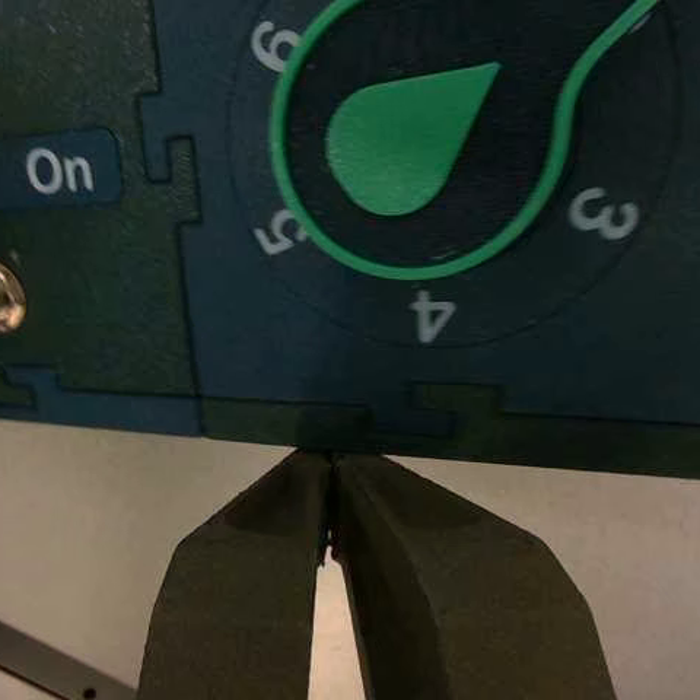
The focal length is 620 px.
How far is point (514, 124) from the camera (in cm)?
9.6
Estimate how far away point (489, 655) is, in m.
0.070
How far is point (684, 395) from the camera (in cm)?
10.1
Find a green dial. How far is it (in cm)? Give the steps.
Pixel: (406, 134)
Endpoints: (348, 97), (461, 151)
Size in pixels = √((461 − 348)² + (151 − 97)²) = 125 px
Physical size ≈ 2.1 cm
Depth = focal length × physical size / size in pixels = 620 × 2.1 / 125 = 10.4 cm
